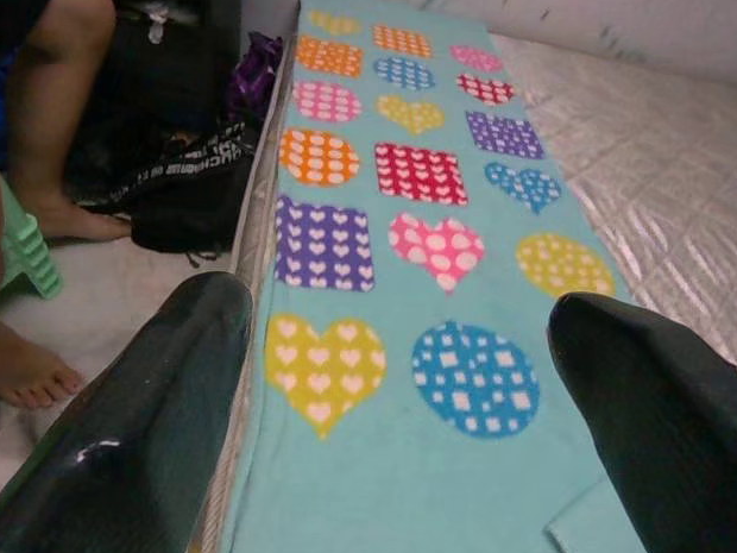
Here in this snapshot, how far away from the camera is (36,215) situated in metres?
0.873

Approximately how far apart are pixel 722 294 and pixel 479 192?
35.9cm

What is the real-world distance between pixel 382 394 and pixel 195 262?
716mm

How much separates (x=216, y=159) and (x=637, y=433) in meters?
0.976

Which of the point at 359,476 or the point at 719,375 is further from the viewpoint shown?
the point at 359,476

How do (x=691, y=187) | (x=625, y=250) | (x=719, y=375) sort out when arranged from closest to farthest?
(x=719, y=375)
(x=625, y=250)
(x=691, y=187)

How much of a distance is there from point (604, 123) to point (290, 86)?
65.7cm

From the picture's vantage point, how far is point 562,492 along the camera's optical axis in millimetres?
403

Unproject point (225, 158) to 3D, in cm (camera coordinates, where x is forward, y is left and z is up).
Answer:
(94.5, 28.0, 23.0)

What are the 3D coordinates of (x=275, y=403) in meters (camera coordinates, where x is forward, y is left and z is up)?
(0.409, 0.078, -0.107)

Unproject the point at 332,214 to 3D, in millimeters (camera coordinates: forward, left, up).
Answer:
(603, 45, 77)

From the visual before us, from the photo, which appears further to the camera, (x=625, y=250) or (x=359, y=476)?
(x=625, y=250)

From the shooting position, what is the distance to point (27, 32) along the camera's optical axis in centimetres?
69.6

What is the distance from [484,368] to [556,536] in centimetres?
15.9

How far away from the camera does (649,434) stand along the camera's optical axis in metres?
0.070

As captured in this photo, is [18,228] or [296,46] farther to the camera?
[296,46]

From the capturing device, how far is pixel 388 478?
1.259ft

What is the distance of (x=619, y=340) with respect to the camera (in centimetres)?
7.8

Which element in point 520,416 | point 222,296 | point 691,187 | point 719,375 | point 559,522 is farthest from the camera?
point 691,187

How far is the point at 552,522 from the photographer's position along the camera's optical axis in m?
0.380

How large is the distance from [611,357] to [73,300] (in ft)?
3.355

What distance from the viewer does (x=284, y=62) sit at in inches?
37.55

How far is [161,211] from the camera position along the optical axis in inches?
39.28
